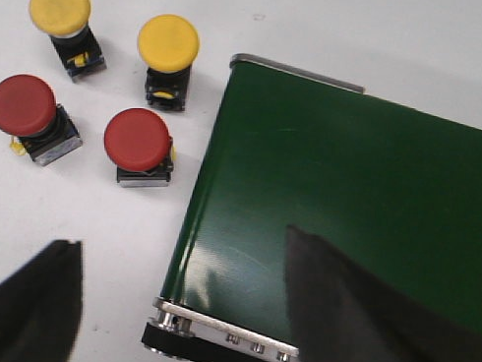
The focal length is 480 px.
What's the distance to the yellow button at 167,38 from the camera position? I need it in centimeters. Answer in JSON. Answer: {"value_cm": 30.0}
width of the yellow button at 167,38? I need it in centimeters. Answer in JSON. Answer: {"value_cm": 3.8}
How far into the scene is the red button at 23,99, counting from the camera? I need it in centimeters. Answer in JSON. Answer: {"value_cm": 28.7}
